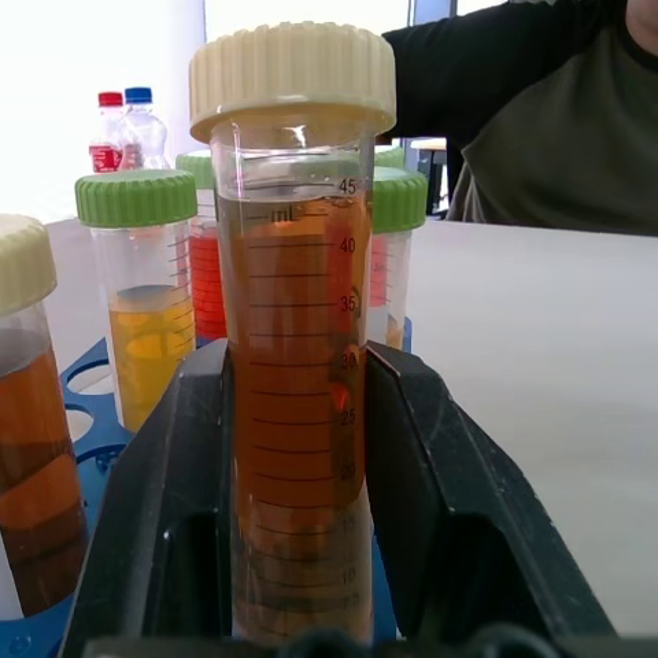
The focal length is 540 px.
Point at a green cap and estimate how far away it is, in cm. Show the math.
Location: (137, 198)
Endpoints: (77, 201), (195, 195)
Size in the image = √((195 - 77)² + (201 - 195)²) = 118 px
Real size ≈ 3.4 cm
Distance from the camera = focal length × real size / size in the image = 540 × 3.4 / 118 = 15.6 cm
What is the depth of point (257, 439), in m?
0.090
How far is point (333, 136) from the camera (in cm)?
7.9
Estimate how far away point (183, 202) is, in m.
0.158
